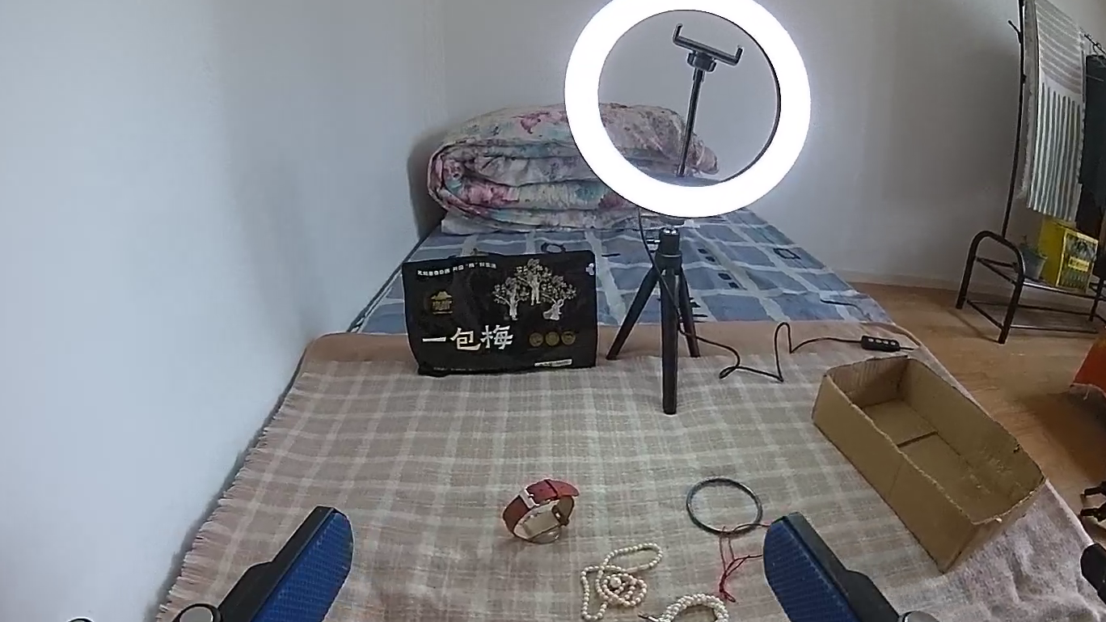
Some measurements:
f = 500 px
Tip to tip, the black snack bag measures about 234 millimetres.
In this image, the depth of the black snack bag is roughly 597 millimetres.
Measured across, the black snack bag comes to 144 millimetres.
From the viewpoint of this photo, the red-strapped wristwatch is 401 millimetres away.
